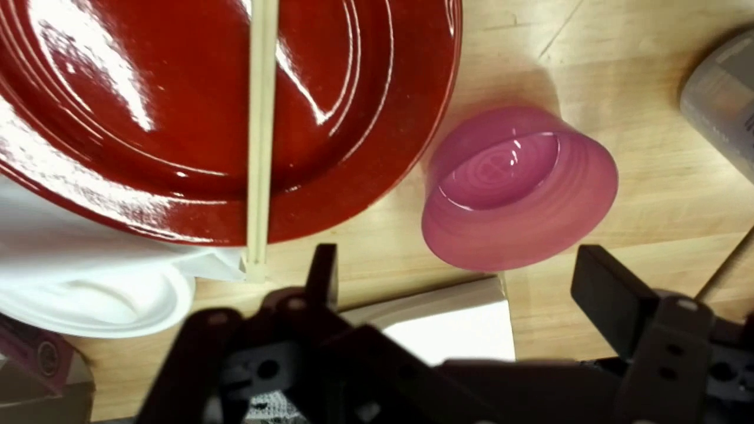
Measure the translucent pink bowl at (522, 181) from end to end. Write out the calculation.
Actual span ≈ 11.4 cm
Edges: (428, 178), (611, 203)
Apparent span = √((611 - 428)² + (203 - 178)²) = 185 px
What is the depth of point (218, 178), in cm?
26.9
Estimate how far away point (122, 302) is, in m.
0.33
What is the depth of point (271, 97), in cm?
22.6
